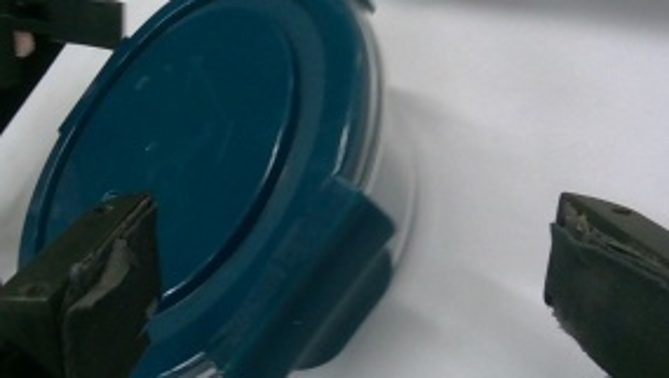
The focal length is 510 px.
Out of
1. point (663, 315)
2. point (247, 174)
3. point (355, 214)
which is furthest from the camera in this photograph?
point (247, 174)

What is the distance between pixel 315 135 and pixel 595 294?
70 mm

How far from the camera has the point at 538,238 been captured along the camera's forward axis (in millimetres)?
154

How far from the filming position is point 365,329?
0.17 metres

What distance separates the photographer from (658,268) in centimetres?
7.2

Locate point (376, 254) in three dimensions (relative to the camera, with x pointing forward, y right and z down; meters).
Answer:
(0.120, 0.010, 0.015)

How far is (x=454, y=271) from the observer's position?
16.4 cm

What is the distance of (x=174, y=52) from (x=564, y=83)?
0.13 m

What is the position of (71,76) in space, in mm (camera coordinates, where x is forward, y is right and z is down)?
(399, -212, -91)

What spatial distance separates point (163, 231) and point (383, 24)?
140 mm

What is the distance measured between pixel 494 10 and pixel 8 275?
0.32 meters

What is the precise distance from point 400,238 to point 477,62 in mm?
72

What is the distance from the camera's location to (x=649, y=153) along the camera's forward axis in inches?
5.80

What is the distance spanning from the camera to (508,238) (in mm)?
159

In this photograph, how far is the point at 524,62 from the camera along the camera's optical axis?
0.594 ft

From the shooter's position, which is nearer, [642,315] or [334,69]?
[642,315]

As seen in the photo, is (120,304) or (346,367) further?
(346,367)

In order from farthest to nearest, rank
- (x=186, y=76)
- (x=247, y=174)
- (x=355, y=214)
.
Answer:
(x=186, y=76)
(x=247, y=174)
(x=355, y=214)

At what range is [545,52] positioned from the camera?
178 mm

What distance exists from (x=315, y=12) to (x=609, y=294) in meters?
0.10

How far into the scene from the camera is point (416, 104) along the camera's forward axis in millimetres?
200

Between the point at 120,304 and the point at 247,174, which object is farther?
the point at 247,174

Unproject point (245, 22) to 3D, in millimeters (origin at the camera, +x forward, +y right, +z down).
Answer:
(161, -29, -53)
